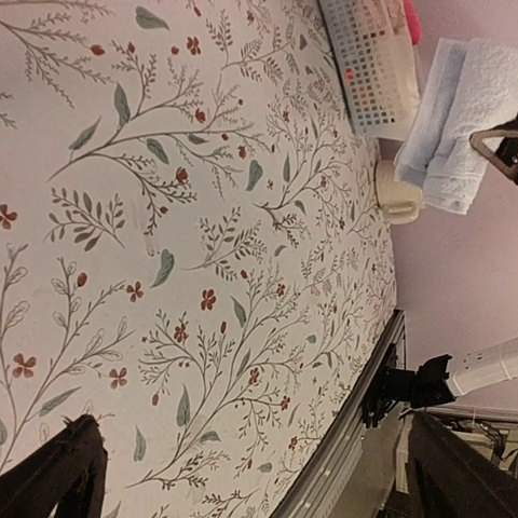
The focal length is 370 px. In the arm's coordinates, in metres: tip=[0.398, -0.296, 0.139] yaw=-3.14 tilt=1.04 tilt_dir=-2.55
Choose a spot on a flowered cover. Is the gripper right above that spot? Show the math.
Flowered cover: pixel (153, 253)
Where the gripper would land: (51, 359)
Offset right in the image ≈ 0.072 m
Offset up in the image ≈ 0.060 m
Image right, in the arm's axes = (cos(yaw), sin(yaw)) = (cos(-3.14), sin(-3.14)) = (-1.000, -0.002)
Image up, in the arm's axes = (-sin(yaw), cos(yaw)) = (0.002, -1.000)
Move = offset right × image right + offset up × image up = 0.072 × (-1.000, -0.002) + 0.060 × (0.002, -1.000) = (-0.072, -0.060) m
Target = tip + move = (0.398, -0.296) + (-0.072, -0.060) = (0.326, -0.356) m
Distance to move = √((-0.072)² + (-0.060)²) = 0.094 m
Lined up (within 0.02 m)? 0.094 ≥ 0.02, so no
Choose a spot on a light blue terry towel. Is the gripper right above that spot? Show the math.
Light blue terry towel: pixel (477, 99)
Where the gripper would land: (51, 359)
Offset right in the image ≈ 0.272 m
Offset up in the image ≈ 0.209 m
Image right, in the arm's axes = (cos(yaw), sin(yaw)) = (cos(-3.14), sin(-3.14)) = (-1.000, -0.002)
Image up, in the arm's axes = (-sin(yaw), cos(yaw)) = (0.002, -1.000)
Move = offset right × image right + offset up × image up = 0.272 × (-1.000, -0.002) + 0.209 × (0.002, -1.000) = (-0.272, -0.210) m
Target = tip + move = (0.398, -0.296) + (-0.272, -0.210) = (0.126, -0.506) m
Distance to move = √((-0.272)² + (-0.210)²) = 0.344 m
Lined up (within 0.02 m)? 0.344 ≥ 0.02, so no
